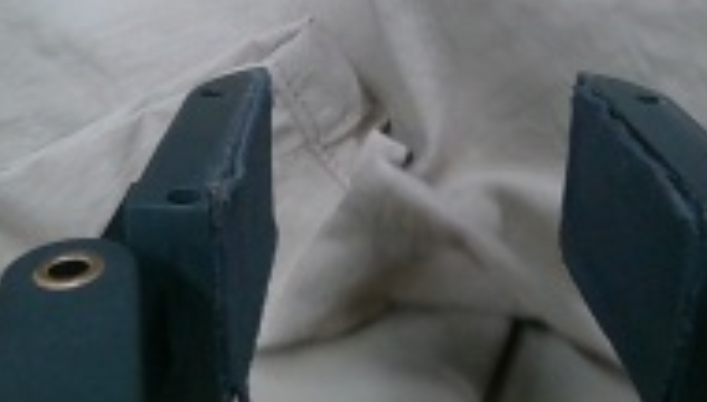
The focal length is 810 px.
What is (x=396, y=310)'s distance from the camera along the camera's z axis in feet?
0.471

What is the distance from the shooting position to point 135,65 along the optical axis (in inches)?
6.55

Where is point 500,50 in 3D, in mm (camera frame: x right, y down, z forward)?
(22, -23, 122)

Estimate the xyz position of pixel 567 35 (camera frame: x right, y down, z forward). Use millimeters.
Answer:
(31, -24, 113)

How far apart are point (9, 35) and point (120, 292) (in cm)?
12.8

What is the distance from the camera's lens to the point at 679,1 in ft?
0.351

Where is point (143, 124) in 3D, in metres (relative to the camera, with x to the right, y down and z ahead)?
(-0.042, -0.016, 0.162)

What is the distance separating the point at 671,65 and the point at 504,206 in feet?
0.106

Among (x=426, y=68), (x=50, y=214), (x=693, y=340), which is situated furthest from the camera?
(x=50, y=214)

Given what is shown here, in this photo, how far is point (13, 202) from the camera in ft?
0.512

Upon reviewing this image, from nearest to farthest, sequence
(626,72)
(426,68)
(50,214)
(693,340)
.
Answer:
(693,340) → (626,72) → (426,68) → (50,214)

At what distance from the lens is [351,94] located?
0.523ft

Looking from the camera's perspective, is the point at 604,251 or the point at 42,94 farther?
the point at 42,94

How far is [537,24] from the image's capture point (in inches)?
4.53

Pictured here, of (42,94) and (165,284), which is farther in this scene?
(42,94)

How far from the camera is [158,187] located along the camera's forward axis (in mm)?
75

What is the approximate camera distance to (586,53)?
0.113m

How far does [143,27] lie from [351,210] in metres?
0.066

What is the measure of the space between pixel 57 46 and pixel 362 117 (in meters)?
0.068

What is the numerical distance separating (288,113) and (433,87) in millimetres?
37

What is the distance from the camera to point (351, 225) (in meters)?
0.139

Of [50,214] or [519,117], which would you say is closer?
[519,117]

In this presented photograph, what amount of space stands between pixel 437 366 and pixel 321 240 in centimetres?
2.9
